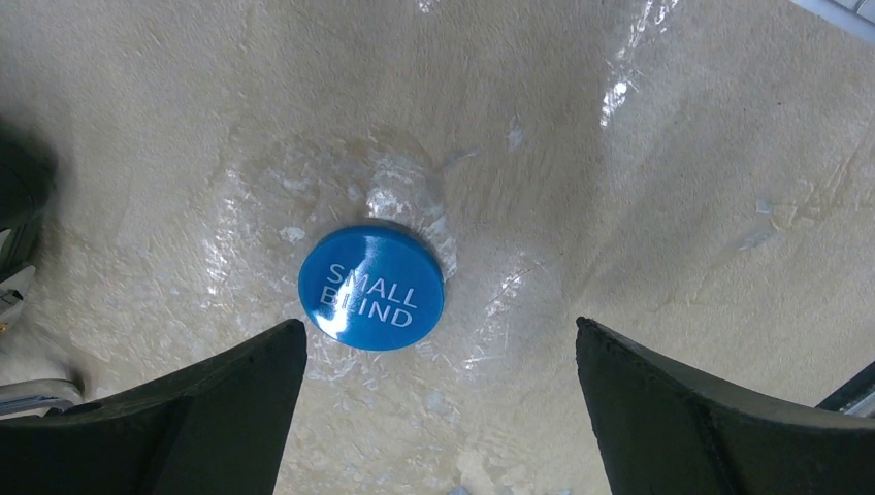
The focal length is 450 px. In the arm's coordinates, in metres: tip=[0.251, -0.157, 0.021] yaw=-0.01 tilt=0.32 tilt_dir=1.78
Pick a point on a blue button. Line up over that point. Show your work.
Blue button: pixel (368, 281)
Going straight down, the gripper lands at: (442, 315)
Gap right in the picture ≈ -0.024 m
Gap up in the picture ≈ 0.014 m
Picture right, in the arm's axes = (cos(yaw), sin(yaw)) = (cos(-0.01), sin(-0.01)) = (1.000, -0.010)
Picture up, in the arm's axes = (-sin(yaw), cos(yaw)) = (0.010, 1.000)
Move = gap right × picture right + gap up × picture up = -0.024 × (1.000, -0.010) + 0.014 × (0.010, 1.000) = (-0.024, 0.014) m
New position = tip + move = (0.251, -0.157) + (-0.024, 0.014) = (0.227, -0.143) m
Length of the move = √((-0.024)² + 0.014²) = 0.028 m
Already lined up (within 0.02 m)? 0.028 ≥ 0.02, so no
